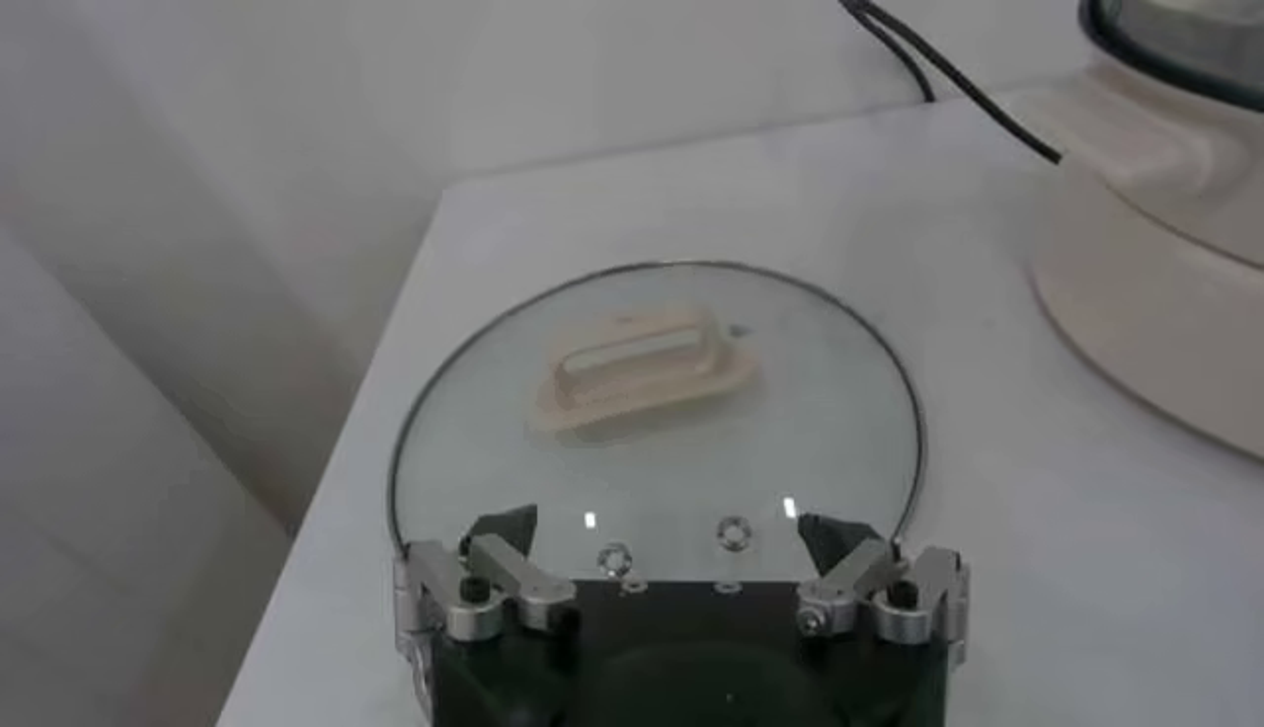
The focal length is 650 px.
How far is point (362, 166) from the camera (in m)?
0.601
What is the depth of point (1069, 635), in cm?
24.6
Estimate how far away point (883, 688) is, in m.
0.130
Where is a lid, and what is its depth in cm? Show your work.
Position in the image: (678, 405)
Edge pixels: (407, 421), (921, 421)
Apparent span = 921 - 407 = 514 px
Physical span ~ 28.3 cm
Distance = focal length * physical span / apparent span = 650 * 28.3 / 514 = 35.8 cm
